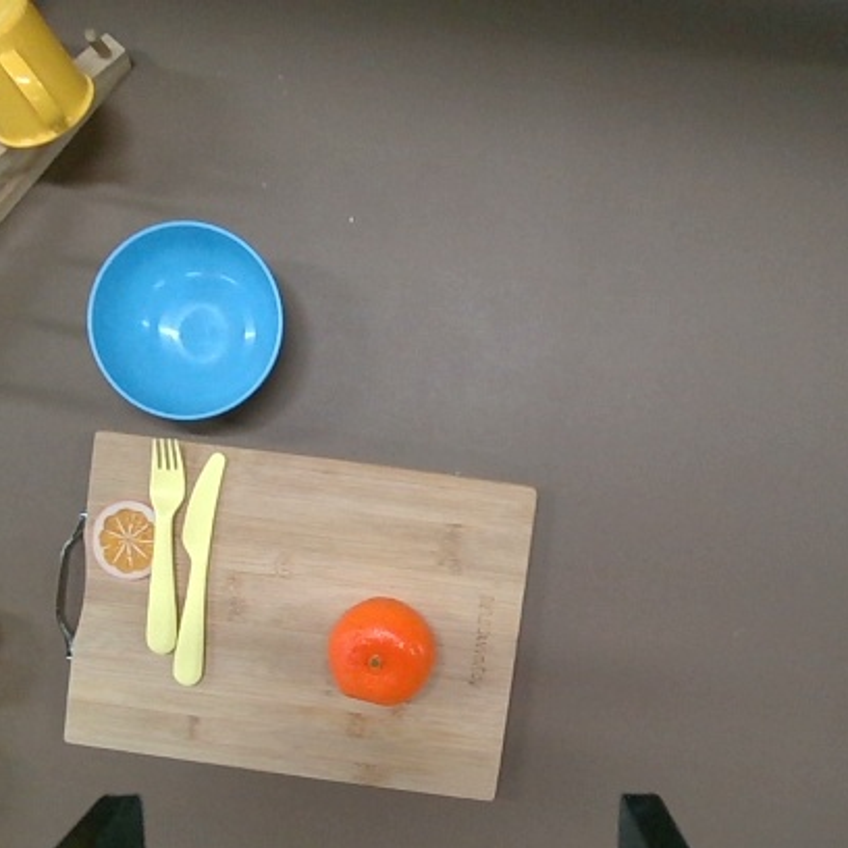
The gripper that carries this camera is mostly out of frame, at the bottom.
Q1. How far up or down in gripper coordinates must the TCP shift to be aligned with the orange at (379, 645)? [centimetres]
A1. down: 6.4 centimetres

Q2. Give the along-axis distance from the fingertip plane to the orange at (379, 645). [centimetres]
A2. 37.7 centimetres

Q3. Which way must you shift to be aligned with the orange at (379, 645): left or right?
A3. left

